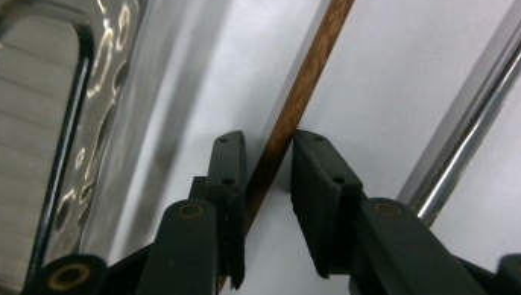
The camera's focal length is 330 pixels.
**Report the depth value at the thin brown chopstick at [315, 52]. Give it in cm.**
approximately 10.2cm

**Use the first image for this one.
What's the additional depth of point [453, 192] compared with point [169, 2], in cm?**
approximately 2.1cm

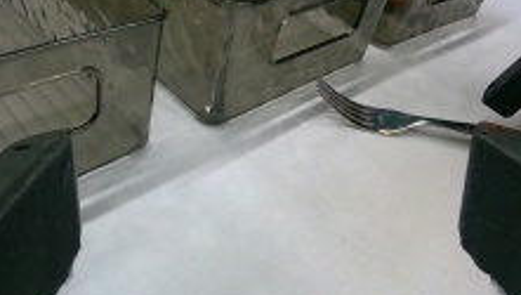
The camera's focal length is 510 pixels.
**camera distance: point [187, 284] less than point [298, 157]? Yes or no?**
yes

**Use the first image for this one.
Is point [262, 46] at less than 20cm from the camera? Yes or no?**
yes

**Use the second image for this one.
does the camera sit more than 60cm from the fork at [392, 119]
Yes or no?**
no

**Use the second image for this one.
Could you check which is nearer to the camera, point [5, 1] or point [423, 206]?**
point [423, 206]

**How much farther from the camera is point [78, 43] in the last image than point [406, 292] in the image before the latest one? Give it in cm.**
13.2cm

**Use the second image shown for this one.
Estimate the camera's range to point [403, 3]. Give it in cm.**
approximately 36.7cm

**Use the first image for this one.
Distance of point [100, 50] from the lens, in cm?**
approximately 9.4cm

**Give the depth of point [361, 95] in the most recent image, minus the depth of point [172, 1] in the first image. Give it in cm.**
24.3cm

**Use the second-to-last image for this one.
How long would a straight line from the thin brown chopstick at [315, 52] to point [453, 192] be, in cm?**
approximately 6.8cm

